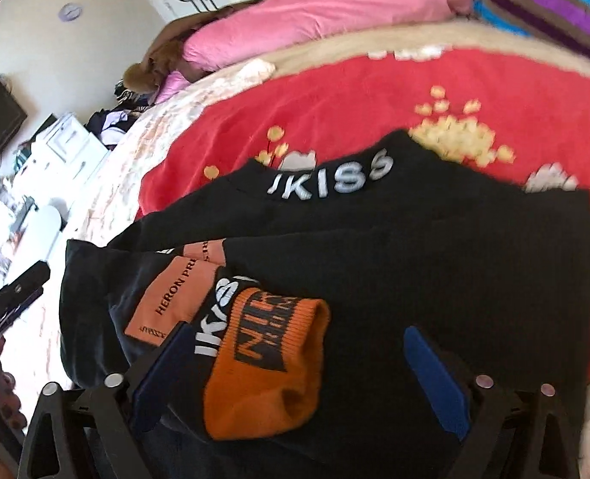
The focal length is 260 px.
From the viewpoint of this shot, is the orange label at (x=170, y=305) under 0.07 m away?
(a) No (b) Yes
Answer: (a) No
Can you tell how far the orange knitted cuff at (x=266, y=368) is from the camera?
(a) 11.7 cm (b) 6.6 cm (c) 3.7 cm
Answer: (a) 11.7 cm
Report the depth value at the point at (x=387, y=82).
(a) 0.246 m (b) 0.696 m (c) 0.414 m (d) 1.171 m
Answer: (a) 0.246 m
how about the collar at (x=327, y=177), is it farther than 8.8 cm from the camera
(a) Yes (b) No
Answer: (a) Yes
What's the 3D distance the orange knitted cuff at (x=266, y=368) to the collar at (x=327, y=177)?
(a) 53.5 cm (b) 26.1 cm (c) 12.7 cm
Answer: (c) 12.7 cm
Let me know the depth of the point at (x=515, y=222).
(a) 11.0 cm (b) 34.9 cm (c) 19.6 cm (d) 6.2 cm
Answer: (a) 11.0 cm
